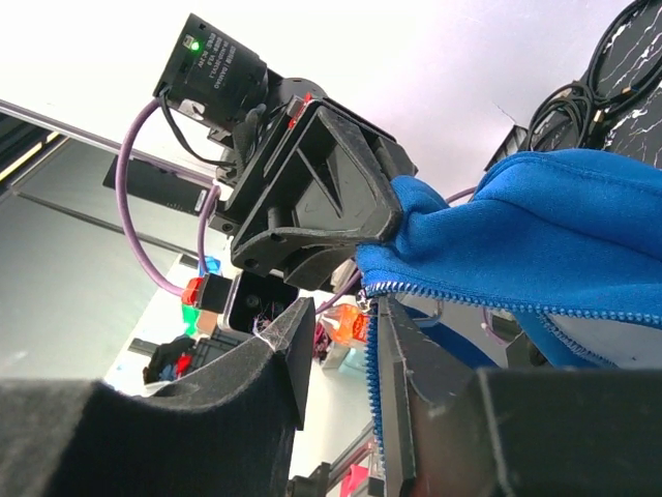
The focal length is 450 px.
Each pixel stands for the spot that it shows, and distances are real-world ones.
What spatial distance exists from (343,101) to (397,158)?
57.3cm

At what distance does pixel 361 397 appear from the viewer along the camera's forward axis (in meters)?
2.617

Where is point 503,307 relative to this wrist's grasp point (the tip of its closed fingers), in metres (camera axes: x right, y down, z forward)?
(0.055, 0.001, 0.002)

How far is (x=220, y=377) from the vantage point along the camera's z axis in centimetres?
8.1

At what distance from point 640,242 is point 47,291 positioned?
3.230 m

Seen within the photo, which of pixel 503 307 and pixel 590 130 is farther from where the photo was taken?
pixel 590 130

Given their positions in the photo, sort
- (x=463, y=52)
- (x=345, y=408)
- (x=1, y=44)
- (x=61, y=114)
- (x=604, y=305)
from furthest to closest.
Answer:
(x=345, y=408), (x=61, y=114), (x=1, y=44), (x=463, y=52), (x=604, y=305)

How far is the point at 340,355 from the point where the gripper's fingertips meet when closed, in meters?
2.519

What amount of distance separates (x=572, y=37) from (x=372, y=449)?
77.8 cm

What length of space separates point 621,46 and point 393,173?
513 millimetres

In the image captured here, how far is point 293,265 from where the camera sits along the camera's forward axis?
0.256m

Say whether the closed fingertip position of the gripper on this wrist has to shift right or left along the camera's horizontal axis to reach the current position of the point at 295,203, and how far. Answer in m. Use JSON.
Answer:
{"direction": "left", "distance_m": 0.022}

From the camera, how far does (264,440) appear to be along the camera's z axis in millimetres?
75

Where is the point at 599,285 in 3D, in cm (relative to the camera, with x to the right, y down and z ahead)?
(9.7, 1.3, 15.4)

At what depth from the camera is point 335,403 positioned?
100.98 inches

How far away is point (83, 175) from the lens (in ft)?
11.159

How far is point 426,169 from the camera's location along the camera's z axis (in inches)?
32.06

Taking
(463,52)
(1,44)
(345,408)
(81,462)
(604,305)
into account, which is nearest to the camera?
(81,462)

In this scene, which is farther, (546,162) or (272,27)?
(272,27)

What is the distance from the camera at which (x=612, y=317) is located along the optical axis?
0.461ft

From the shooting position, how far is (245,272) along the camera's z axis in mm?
285

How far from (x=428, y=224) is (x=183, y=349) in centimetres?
242.9

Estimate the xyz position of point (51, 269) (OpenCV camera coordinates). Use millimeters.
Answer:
(-1727, 132, 2908)

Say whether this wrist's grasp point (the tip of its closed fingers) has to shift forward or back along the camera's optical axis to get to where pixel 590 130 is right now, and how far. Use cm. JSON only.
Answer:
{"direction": "forward", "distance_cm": 36.1}

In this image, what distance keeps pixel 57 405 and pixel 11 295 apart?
10.813 ft

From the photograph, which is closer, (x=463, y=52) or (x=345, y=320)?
(x=463, y=52)

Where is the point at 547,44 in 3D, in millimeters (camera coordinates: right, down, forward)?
(320, -302, 636)
